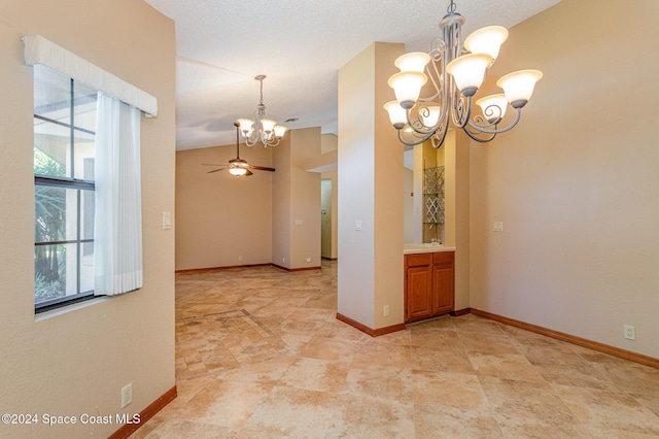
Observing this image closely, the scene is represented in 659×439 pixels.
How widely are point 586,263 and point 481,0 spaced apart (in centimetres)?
270

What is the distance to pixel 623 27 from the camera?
265 centimetres

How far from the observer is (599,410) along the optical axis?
1940 mm

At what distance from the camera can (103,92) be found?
158 cm

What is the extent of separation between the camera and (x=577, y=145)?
2.96m

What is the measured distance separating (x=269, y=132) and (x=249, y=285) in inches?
119

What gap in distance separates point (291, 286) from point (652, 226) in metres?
4.78

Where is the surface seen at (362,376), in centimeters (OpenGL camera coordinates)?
(27, -129, -238)

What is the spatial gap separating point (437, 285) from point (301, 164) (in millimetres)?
4523

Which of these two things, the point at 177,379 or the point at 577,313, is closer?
the point at 177,379

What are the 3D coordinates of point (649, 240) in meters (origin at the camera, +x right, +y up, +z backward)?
(2.80, -0.19, -2.54)

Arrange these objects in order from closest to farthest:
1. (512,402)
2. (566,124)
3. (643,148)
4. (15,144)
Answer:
(15,144)
(512,402)
(643,148)
(566,124)

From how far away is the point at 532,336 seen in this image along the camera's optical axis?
318cm

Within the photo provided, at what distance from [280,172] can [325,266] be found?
2734 millimetres

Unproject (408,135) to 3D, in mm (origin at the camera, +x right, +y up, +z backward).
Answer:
(1088, 1159, -4004)

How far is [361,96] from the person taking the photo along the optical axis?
11.0ft

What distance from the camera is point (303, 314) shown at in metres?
3.96

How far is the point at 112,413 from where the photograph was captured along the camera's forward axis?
1.66 m

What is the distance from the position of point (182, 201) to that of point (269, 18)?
5.36m

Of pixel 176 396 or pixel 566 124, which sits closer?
pixel 176 396

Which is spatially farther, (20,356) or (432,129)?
(432,129)

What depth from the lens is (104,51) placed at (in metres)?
1.65

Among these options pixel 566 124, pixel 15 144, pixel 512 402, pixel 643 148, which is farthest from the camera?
pixel 566 124
